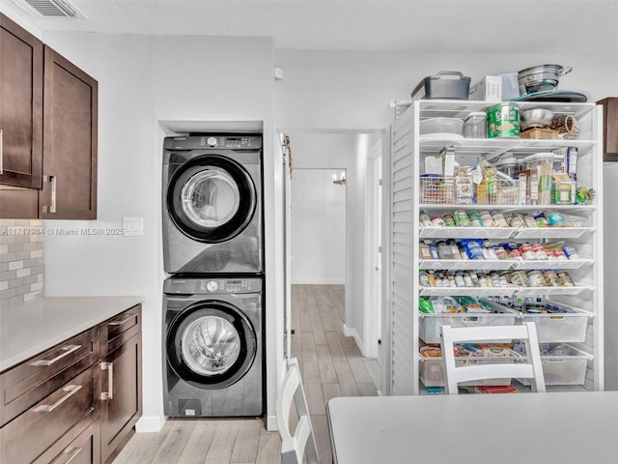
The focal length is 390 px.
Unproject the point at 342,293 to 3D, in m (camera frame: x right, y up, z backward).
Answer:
(0.61, -1.13, -7.26)

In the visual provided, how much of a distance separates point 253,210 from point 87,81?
1217 millimetres

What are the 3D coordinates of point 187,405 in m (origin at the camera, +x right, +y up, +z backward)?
(-0.80, -1.14, -2.59)

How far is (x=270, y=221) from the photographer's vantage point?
8.37ft

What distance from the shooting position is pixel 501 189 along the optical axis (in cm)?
235

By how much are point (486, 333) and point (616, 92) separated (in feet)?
7.81

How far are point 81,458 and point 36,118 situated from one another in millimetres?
1586

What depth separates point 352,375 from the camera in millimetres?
3404

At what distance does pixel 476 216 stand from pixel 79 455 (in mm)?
2434

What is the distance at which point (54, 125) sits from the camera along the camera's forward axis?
77.5 inches

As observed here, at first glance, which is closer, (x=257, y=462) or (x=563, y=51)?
(x=257, y=462)

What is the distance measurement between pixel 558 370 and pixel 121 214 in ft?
9.45

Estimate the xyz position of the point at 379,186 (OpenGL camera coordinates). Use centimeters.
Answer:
(71, 46, -391)

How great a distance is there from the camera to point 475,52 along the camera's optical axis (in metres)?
2.79

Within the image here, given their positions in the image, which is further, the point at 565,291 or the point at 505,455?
the point at 565,291

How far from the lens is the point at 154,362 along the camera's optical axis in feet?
8.31

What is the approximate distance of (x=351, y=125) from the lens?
111 inches

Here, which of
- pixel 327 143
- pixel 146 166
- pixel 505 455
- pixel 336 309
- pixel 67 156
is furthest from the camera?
pixel 336 309

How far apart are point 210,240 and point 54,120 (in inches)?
41.7

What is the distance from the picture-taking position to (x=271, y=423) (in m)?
2.52

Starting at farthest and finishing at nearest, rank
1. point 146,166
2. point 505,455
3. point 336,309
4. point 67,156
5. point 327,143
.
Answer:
point 336,309 → point 327,143 → point 146,166 → point 67,156 → point 505,455

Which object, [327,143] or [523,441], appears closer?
[523,441]

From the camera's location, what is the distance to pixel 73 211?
2178 mm
